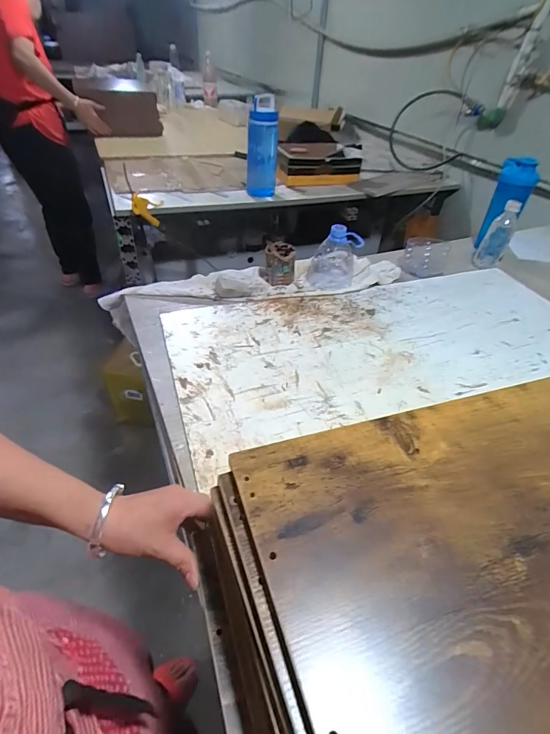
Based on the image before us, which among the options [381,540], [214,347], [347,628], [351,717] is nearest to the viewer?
[351,717]

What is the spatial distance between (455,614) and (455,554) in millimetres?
40

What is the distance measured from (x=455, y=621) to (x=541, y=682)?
49mm

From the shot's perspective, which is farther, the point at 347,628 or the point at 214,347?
the point at 214,347

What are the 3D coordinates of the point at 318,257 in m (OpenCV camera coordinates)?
(0.100, -0.253, 0.885)

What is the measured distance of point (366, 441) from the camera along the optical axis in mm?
341

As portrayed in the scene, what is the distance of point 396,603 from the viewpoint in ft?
0.803

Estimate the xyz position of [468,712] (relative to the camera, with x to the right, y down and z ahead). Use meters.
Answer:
(0.104, 0.186, 0.206)

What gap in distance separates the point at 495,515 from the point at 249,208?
128.0 centimetres

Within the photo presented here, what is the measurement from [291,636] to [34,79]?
253.4 cm

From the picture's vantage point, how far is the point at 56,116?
207.2 centimetres

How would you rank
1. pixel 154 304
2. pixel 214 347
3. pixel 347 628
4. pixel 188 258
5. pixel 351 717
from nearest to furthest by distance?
pixel 351 717
pixel 347 628
pixel 214 347
pixel 154 304
pixel 188 258

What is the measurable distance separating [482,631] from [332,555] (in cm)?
9.8

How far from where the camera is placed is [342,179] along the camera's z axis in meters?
1.539

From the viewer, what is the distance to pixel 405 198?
62.94 inches

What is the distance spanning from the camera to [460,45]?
1.287 m

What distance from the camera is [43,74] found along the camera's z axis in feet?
5.892

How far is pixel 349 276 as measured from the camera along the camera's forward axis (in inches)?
34.86

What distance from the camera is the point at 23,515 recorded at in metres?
0.335

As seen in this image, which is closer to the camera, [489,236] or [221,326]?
[221,326]

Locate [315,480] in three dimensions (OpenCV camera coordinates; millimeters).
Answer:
(32, 91, 307)

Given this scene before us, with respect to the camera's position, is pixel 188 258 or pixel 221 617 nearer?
pixel 221 617

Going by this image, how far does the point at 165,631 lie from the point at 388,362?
0.978m
